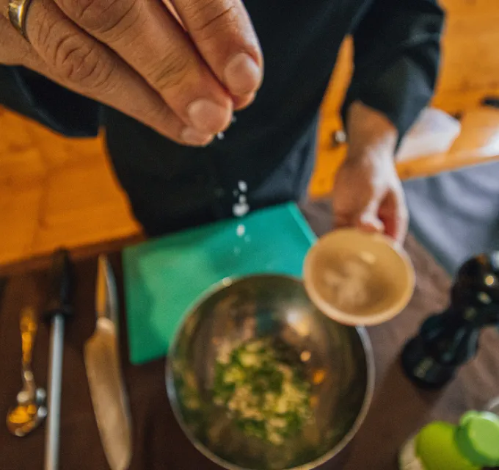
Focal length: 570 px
The estimated distance from the spoon located at 28,392 to the green object located at 203,269 is 27.2 cm.
The beige bowl held in hand located at 359,277 is at a depth of 67.3 cm.
The span of the spoon located at 28,392 along its longest direction is 14.5 cm.
The real-world distance between the metal bowl rim located at 213,454 and the beige bowl held in hand located at 359,277 is approximately 25.9 cm.
The breadth of the metal bowl rim located at 213,454 is about 22.4 cm.
Between the green object located at 203,269 and the metal bowl rim located at 213,454, the object deeper in the scene is the green object.
From the lens, the spoon located at 28,392 is about 65.1 cm away.
